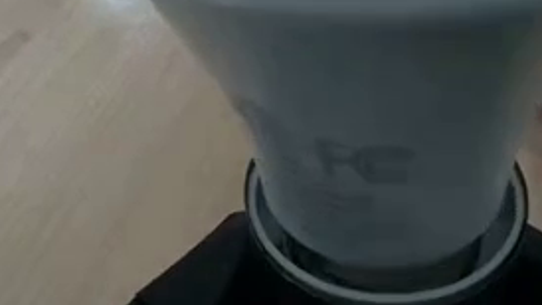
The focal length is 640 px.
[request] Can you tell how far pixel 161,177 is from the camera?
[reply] approx. 20.6 centimetres
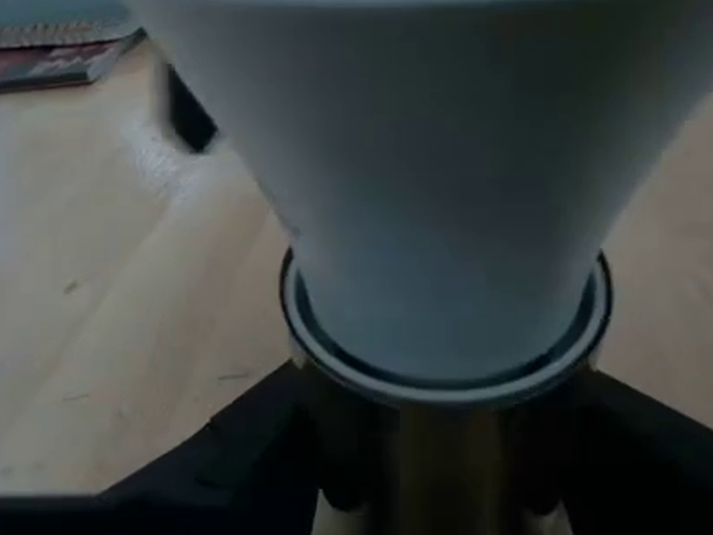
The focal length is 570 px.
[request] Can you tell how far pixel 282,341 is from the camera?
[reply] approx. 17.0 centimetres
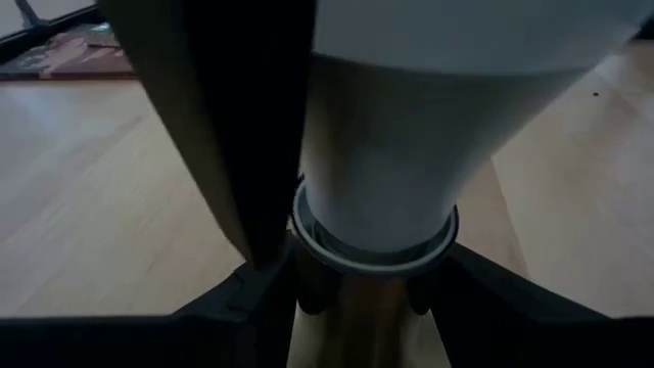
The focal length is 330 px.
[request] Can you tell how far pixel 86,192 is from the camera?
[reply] approx. 19.2 centimetres
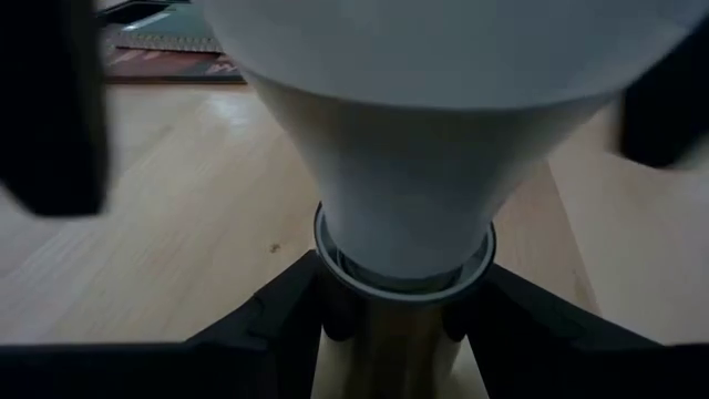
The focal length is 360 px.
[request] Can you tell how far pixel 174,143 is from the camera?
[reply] approx. 24.2 centimetres
